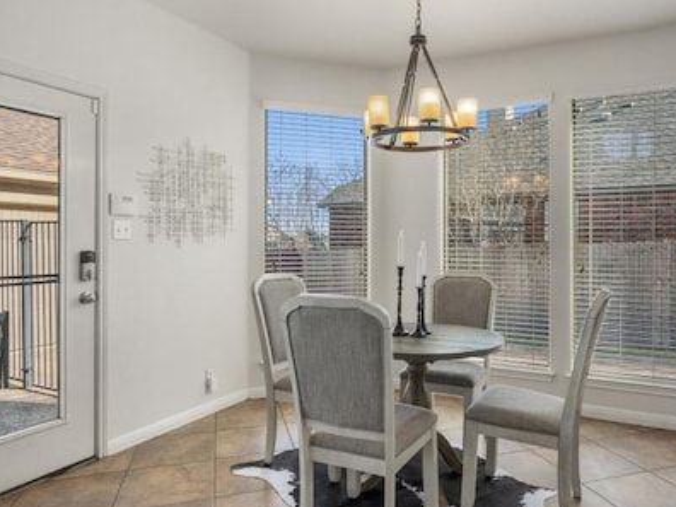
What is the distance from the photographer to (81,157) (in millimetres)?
3232

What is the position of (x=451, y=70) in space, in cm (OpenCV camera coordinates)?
(93, -148, 437)

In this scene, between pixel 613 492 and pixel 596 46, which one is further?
pixel 596 46

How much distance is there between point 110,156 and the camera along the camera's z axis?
11.2 feet

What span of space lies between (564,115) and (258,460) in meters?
3.12

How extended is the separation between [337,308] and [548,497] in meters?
1.53

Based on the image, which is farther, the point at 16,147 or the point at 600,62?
the point at 600,62

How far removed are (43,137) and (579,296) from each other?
3.53 meters

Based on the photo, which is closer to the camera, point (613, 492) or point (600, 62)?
point (613, 492)

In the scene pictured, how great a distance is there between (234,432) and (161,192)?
5.41ft

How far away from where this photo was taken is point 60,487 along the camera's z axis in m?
3.00

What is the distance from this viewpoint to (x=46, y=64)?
303 centimetres

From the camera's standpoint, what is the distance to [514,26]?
3.65 metres

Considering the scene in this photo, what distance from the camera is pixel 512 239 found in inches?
163

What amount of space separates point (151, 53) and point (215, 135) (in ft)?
2.36

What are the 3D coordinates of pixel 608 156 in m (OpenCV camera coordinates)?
(1.94, -0.70, 3.75)

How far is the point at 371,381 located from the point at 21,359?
195 centimetres

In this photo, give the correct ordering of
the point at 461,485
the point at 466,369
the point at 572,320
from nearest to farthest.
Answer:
1. the point at 461,485
2. the point at 466,369
3. the point at 572,320

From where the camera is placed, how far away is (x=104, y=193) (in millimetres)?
3354

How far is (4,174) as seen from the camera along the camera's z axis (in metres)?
2.89

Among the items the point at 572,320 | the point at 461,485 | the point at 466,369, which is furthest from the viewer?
the point at 572,320

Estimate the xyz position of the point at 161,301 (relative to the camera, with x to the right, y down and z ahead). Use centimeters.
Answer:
(-114, 31, 376)

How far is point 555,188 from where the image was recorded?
3.94 meters
